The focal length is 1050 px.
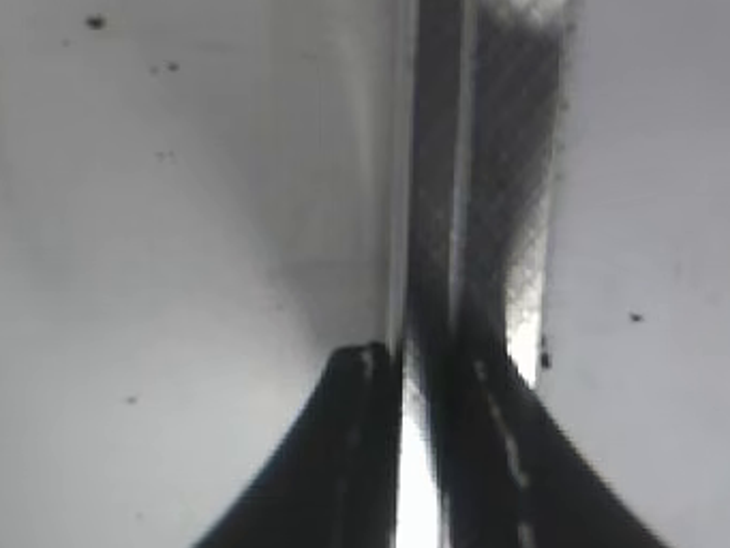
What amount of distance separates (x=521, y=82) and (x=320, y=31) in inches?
0.83

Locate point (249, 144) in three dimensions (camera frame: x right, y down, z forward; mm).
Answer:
(-12, -14, 109)

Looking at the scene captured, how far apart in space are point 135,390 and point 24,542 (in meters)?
0.025

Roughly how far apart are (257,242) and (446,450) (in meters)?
0.033

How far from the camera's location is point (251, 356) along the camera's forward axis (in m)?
0.122

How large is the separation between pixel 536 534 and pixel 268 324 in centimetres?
4.6

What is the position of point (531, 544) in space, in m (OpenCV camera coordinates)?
(0.013, 0.020, 0.082)

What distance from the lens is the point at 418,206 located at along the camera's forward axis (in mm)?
111

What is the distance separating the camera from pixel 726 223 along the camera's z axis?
11.5cm

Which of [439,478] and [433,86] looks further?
[439,478]

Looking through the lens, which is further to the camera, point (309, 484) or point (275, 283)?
point (275, 283)

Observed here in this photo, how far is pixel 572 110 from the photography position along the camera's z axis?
0.107m

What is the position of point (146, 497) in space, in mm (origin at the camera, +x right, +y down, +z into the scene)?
(-26, 26, 129)

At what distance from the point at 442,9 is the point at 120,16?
3.2 cm

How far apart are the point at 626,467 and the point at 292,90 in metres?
0.061

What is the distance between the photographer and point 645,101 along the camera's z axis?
10.7 cm

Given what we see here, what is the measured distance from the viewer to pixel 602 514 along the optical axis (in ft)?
0.282

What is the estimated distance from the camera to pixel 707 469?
129 mm

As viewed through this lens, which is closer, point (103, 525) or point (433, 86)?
point (433, 86)

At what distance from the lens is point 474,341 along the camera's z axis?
119 mm

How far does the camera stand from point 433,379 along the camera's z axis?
0.121 m
